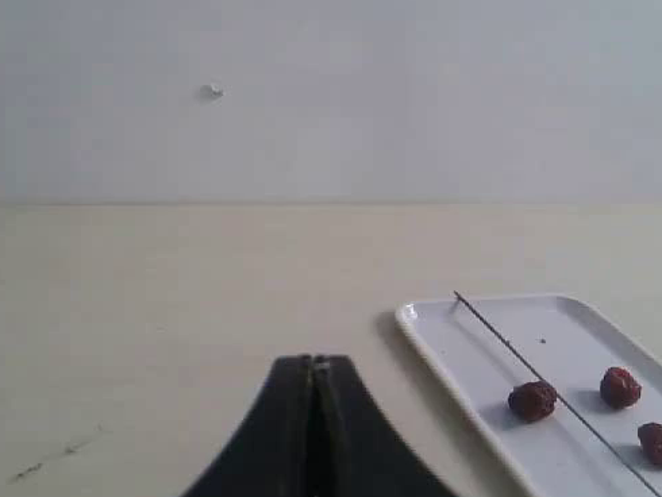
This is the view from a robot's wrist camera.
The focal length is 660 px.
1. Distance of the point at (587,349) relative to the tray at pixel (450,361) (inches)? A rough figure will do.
The distance is about 5 in.
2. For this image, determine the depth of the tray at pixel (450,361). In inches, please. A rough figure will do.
20 in.
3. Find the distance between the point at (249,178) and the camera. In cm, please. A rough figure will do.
Close to 71 cm.
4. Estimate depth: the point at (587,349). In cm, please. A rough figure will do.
Close to 56 cm.
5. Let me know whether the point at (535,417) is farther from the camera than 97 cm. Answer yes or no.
no
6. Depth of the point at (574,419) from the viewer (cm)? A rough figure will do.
That's 47 cm.
